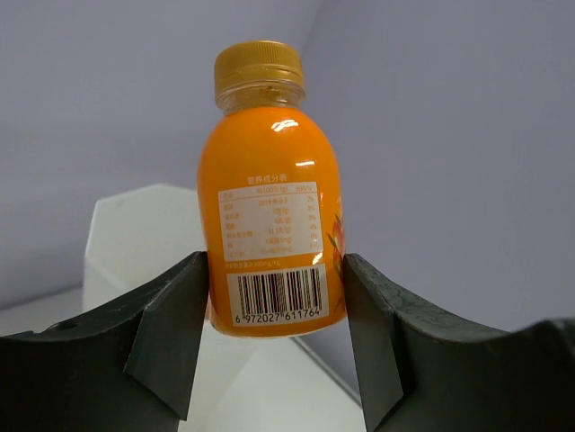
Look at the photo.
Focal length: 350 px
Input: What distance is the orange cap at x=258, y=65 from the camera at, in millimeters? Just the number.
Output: 139
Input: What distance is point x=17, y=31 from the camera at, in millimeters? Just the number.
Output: 347
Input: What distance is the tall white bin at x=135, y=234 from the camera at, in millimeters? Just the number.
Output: 406
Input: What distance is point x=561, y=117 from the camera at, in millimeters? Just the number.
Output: 434
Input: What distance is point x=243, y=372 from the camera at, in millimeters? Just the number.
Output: 584
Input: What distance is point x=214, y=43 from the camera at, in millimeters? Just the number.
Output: 513
